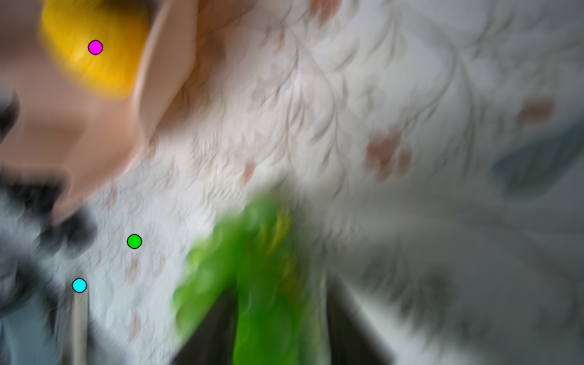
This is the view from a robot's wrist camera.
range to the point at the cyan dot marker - 0.271 metres
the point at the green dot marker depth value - 0.204 metres
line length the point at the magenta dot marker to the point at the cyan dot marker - 0.302 metres
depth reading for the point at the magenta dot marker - 0.118 metres
